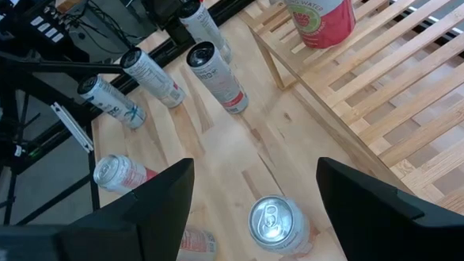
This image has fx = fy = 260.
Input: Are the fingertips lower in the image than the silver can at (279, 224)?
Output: No.
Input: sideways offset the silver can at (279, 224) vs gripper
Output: Probably 3.7 cm to the right.
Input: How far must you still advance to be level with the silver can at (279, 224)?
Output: About 13.4 cm, forward only.
